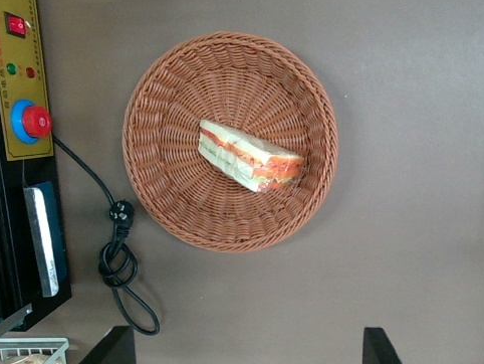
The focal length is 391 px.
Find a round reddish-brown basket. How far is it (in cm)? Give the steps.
Pixel: (169, 204)
Edges: (229, 32), (229, 251)
Span in pixels = 251 - 32 = 219 px
Physical span ≈ 29.1 cm
Depth = focal length · physical span / span in pixels = 391 · 29.1 / 219 = 52.0 cm
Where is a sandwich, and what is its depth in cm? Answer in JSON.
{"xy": [250, 156], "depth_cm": 46.5}
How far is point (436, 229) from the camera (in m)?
0.59
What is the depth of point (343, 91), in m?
0.56
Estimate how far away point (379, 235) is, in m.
0.60
